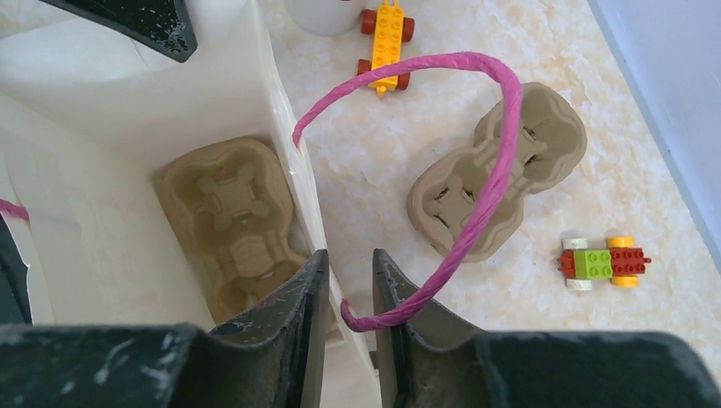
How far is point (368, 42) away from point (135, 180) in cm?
31.0

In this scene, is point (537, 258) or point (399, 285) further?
point (537, 258)

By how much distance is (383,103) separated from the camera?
0.447 metres

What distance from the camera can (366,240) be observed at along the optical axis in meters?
0.424

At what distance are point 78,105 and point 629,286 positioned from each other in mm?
594

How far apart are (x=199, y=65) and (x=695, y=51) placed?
1.856ft

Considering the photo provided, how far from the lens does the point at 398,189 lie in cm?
43.7

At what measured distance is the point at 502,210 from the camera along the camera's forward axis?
0.391m

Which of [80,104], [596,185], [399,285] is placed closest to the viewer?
[399,285]

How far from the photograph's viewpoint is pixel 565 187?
1.552ft

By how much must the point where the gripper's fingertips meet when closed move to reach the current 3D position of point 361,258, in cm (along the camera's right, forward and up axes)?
(0.5, 27.2, -3.9)

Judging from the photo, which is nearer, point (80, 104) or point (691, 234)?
point (80, 104)

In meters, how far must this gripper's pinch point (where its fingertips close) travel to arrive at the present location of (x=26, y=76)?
0.173

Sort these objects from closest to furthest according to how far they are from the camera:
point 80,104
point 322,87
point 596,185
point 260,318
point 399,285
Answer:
point 260,318
point 399,285
point 80,104
point 322,87
point 596,185

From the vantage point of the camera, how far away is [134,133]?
250mm

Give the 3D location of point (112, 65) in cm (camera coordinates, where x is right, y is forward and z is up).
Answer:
(-12.6, 18.4, 7.1)

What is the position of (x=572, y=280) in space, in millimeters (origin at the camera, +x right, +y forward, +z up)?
(257, 442, -89)

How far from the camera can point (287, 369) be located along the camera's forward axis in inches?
2.69

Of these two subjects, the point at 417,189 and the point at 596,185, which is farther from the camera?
the point at 596,185

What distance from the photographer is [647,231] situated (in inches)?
19.11

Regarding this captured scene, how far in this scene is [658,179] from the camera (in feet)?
1.633

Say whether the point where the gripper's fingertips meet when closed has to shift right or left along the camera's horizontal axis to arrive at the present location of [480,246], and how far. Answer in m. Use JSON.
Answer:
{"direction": "right", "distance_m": 0.125}

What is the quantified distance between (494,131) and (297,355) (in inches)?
14.92

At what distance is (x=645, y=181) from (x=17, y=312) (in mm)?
749

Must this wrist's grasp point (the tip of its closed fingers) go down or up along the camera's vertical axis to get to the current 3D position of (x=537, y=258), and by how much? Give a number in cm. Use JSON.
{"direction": "down", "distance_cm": 4.5}

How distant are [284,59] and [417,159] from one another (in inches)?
7.76

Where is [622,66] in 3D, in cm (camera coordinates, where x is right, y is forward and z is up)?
(36.8, 51.0, 19.6)
